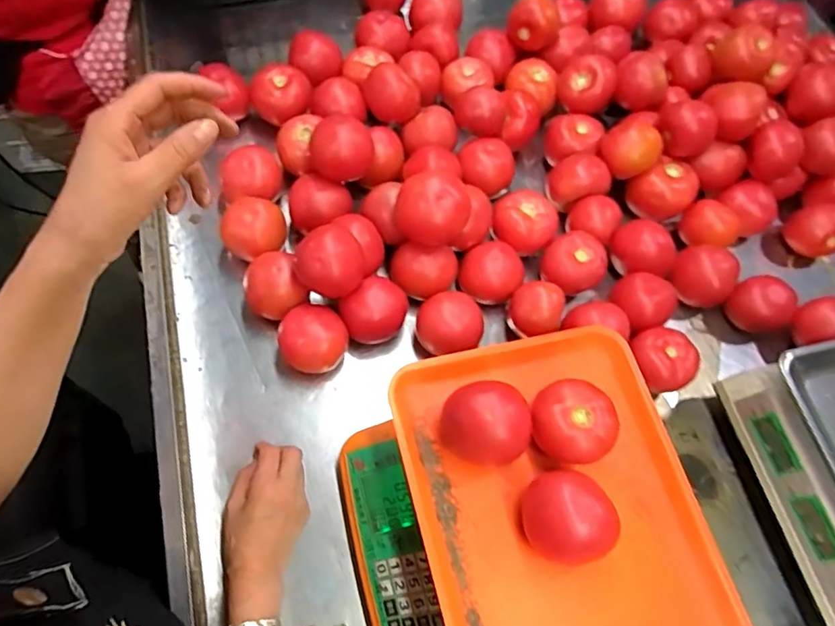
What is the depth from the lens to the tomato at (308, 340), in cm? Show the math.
Edge pixels: (312, 304), (312, 378)
Actual span across the view ≈ 8.0 cm
Span in the image = 378 - 304 = 74 px
Focal length ≈ 540 px
Distance = focal length × actual span / span in the image = 540 × 8.0 / 74 = 58.4 cm
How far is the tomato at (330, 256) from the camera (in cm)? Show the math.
Edge pixels: (334, 222), (334, 301)
Actual span across the view ≈ 8.2 cm
Span in the image = 301 - 222 = 79 px
Distance = focal length × actual span / span in the image = 540 × 8.2 / 79 = 56.1 cm
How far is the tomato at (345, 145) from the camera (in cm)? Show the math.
Edge pixels: (341, 116), (341, 185)
Actual span across the view ≈ 7.8 cm
Span in the image = 185 - 116 = 69 px
Distance = focal length × actual span / span in the image = 540 × 7.8 / 69 = 61.0 cm
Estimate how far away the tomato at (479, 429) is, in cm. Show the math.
Edge pixels: (438, 425), (531, 425)
Actual span across the view ≈ 7.5 cm
Span in the image = 531 - 438 = 93 px
Distance = focal length × actual span / span in the image = 540 × 7.5 / 93 = 43.5 cm
